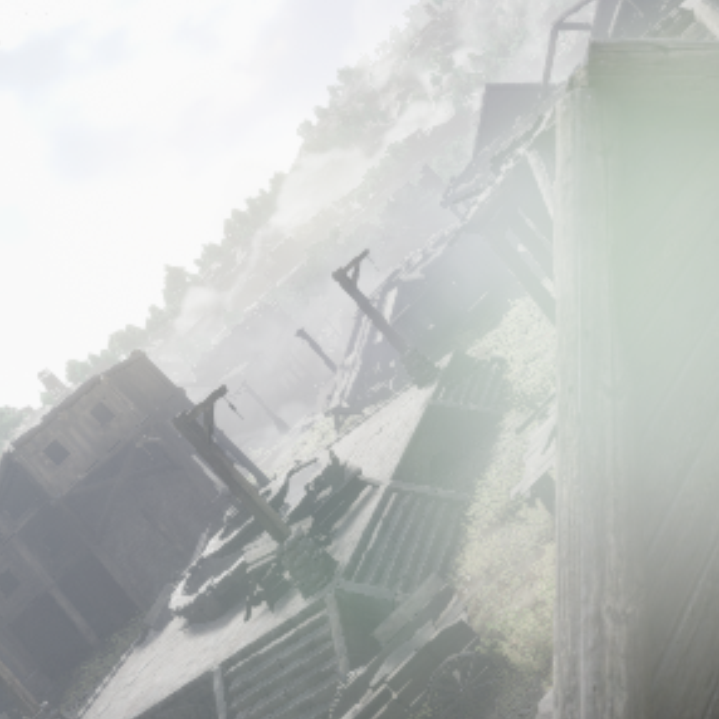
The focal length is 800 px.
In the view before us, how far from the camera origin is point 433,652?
1373 cm

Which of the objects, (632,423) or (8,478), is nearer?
(632,423)

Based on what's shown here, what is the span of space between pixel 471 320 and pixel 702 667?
1318 inches

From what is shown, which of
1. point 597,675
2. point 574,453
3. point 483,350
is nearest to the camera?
point 597,675

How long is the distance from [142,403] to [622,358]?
124ft

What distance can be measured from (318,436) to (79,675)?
47.8 feet

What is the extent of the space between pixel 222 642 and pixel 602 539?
1821cm

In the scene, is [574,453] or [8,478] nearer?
[574,453]

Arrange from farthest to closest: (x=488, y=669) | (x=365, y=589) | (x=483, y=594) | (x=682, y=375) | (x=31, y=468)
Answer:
(x=31, y=468)
(x=365, y=589)
(x=483, y=594)
(x=488, y=669)
(x=682, y=375)

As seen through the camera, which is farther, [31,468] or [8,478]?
[8,478]

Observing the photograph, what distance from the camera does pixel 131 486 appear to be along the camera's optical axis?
39572 mm

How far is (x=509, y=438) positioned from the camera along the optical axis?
21.8 metres

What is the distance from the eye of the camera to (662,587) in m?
4.60

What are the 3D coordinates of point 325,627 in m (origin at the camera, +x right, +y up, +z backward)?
(-0.63, -5.23, -17.72)

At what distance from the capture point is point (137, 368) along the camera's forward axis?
133 ft

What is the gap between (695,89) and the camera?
500 centimetres

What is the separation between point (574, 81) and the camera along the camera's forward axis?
18.3 ft

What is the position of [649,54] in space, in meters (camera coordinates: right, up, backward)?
(1.94, 2.03, -4.99)

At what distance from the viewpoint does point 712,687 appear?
15.0 ft

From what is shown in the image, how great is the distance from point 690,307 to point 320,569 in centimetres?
1437

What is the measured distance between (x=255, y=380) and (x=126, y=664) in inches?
2127

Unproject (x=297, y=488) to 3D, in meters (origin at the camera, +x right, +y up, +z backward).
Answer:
(-1.83, -3.75, -26.17)

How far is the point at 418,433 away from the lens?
23.1 meters
